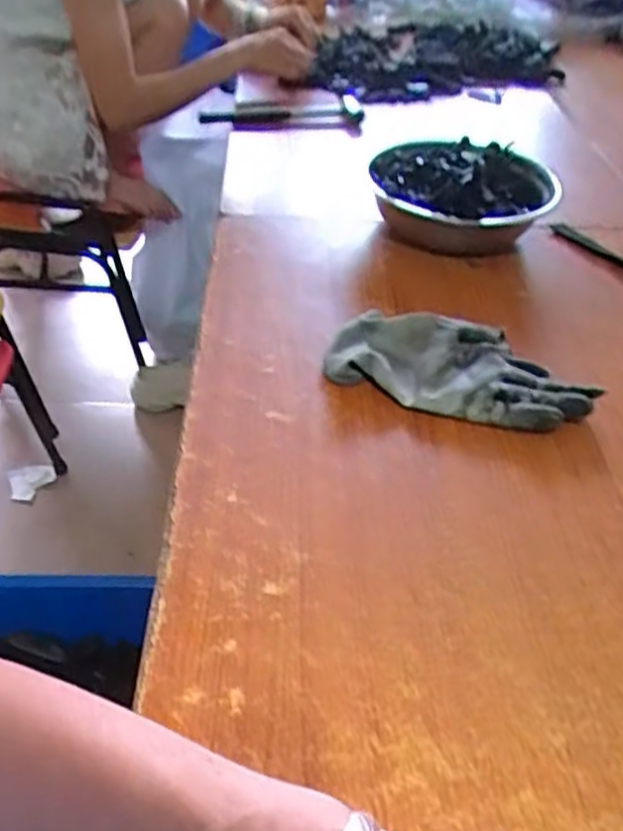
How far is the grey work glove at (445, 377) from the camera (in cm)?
58.3
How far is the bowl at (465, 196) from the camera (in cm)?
77.5
